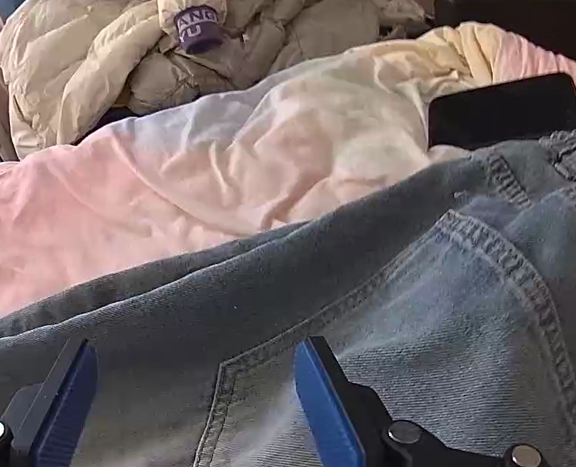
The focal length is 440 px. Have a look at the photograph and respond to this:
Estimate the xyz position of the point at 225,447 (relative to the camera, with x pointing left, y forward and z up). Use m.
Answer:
(0.023, 0.172, -0.092)

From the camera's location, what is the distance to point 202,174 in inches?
13.63

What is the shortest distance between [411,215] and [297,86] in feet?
0.80

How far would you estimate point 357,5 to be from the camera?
0.82 metres

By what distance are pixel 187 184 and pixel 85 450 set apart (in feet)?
0.71

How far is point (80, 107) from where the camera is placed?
75.8cm

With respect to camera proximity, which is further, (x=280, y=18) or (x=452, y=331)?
(x=280, y=18)

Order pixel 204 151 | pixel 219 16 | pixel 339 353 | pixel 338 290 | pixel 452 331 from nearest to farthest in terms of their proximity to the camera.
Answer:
pixel 452 331, pixel 339 353, pixel 338 290, pixel 204 151, pixel 219 16

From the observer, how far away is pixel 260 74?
0.80 meters

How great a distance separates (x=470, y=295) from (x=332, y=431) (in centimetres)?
9.1

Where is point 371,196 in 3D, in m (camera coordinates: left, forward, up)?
(-0.044, 0.224, 0.019)

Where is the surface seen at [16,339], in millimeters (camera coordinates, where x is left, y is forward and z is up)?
(140, 193, -57)

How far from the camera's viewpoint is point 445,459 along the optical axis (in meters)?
0.07

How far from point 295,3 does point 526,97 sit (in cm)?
58.4

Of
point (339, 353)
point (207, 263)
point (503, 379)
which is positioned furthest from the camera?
point (207, 263)

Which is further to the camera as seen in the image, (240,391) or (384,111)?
(384,111)

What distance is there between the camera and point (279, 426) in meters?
0.16

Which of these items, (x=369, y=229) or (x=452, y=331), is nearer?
(x=452, y=331)

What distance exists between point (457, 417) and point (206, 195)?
0.819 feet

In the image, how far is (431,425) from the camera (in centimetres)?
13.2

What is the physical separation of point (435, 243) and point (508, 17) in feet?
2.32

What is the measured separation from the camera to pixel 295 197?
31.8 cm

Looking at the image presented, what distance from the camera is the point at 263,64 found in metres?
0.79
